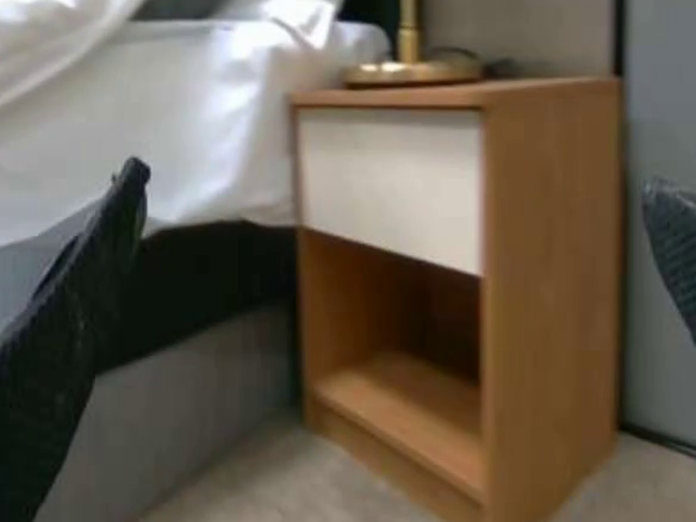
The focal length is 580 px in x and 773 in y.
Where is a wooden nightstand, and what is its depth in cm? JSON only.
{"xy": [461, 232], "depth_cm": 66.6}
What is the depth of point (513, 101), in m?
0.646
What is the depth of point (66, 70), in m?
0.644
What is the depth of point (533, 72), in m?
0.936
